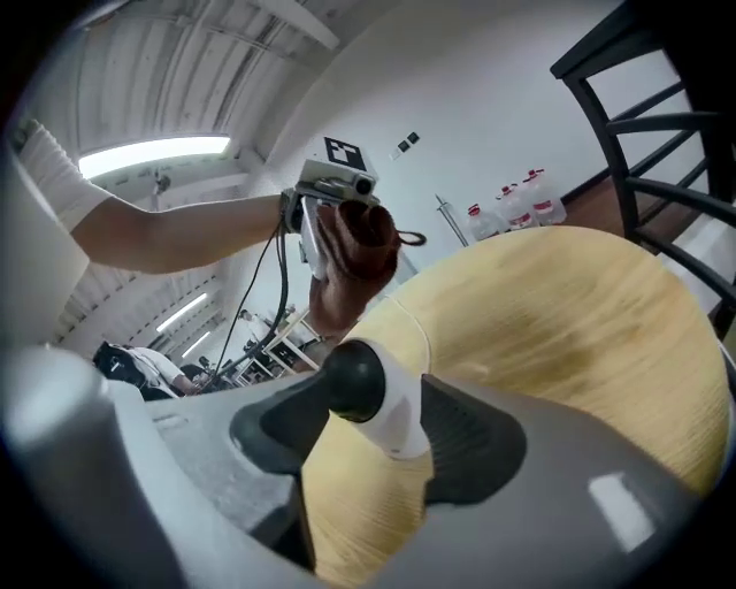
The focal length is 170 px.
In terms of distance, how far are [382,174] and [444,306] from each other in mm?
1693

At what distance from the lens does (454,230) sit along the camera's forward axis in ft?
5.132

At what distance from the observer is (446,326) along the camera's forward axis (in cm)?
25.1

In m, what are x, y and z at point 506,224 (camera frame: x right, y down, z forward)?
(1.251, -0.612, 1.306)

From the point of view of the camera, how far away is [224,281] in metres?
3.696

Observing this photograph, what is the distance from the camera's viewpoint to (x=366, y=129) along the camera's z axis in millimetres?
1304

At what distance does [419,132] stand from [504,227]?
1.147 m

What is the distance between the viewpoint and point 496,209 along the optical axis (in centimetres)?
129.9

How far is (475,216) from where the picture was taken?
1318 mm

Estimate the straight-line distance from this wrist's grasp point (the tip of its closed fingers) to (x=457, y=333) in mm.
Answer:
174

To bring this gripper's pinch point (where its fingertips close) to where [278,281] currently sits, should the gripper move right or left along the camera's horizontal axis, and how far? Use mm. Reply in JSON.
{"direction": "left", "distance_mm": 1654}

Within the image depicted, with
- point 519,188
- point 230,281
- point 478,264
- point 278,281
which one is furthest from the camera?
point 230,281

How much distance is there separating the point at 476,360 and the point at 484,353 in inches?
0.47

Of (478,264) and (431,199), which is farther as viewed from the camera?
(431,199)

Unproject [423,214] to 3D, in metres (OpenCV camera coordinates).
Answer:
(0.524, -0.762, 1.601)

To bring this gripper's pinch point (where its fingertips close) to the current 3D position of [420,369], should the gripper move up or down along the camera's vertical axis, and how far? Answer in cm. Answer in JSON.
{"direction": "down", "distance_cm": 5.6}

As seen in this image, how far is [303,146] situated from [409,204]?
1.376 m

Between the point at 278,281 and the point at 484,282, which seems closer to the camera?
the point at 484,282

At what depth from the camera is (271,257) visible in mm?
2650

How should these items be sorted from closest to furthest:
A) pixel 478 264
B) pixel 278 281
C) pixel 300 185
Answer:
1. pixel 300 185
2. pixel 478 264
3. pixel 278 281

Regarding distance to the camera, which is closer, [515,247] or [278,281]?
[515,247]

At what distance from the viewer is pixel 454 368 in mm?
185

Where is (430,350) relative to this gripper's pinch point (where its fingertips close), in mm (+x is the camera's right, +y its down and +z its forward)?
(94, 33, 131)

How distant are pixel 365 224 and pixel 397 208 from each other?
1.752 metres

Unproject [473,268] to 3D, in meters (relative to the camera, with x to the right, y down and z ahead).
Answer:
(0.206, -0.046, 0.319)

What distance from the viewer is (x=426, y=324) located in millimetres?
292

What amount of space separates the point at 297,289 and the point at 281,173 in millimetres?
1803
